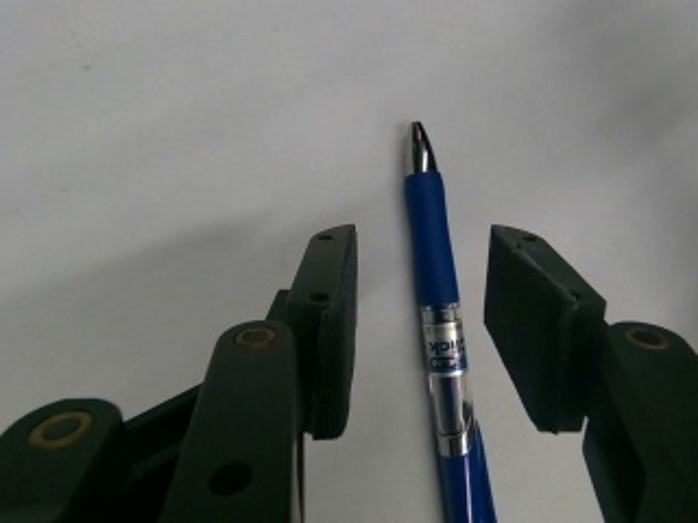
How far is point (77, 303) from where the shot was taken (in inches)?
4.34

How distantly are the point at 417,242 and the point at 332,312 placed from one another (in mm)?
69

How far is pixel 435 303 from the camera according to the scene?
13.4 centimetres

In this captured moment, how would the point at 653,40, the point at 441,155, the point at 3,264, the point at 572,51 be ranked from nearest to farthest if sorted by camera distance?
1. the point at 3,264
2. the point at 441,155
3. the point at 572,51
4. the point at 653,40

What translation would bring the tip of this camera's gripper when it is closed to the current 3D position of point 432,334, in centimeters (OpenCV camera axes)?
(0.4, 1.9, 2.4)

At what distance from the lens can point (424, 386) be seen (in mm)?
141

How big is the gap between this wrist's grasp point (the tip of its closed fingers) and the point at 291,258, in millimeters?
40

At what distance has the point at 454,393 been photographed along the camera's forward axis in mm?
133

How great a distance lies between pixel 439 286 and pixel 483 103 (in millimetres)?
70

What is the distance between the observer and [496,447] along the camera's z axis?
14.9 centimetres

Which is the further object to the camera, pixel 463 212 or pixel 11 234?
pixel 463 212

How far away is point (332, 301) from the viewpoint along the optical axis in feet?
0.24

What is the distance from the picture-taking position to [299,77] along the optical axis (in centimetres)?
13.5

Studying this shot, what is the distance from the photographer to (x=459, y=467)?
0.437ft

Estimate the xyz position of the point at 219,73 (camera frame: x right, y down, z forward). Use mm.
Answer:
(-34, -49, 127)

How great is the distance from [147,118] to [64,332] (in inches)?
2.08

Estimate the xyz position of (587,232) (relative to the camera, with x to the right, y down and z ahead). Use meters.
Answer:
(0.091, -0.011, 0.173)

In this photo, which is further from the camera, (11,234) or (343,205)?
(343,205)

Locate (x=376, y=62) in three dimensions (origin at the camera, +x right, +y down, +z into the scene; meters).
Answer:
(0.009, -0.061, 0.145)

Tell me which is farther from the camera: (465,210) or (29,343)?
(465,210)

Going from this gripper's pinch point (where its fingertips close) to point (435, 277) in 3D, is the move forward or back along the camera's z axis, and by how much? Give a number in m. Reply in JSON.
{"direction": "forward", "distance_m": 0.024}

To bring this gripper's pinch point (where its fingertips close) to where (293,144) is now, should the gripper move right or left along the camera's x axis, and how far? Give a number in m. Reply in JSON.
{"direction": "left", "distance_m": 0.035}

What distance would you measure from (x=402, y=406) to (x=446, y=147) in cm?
8.3

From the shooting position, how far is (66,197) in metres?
0.11

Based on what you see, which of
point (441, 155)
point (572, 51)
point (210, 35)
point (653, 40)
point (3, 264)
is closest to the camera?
point (3, 264)

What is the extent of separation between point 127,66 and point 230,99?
0.079 ft

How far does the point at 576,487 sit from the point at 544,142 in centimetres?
12.5
